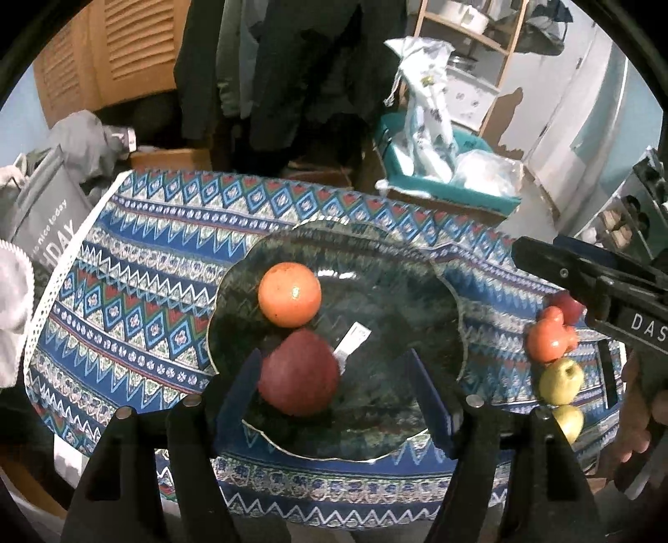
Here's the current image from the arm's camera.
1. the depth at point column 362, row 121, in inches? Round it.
About 19in.
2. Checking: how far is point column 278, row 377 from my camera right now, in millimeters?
About 174mm.
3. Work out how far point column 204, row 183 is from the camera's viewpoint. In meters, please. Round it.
About 0.32m.
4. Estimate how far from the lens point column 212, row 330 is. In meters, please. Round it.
About 0.21m.
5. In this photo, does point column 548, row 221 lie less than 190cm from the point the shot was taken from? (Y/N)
Y.
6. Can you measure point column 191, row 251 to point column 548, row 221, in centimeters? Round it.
About 177cm.
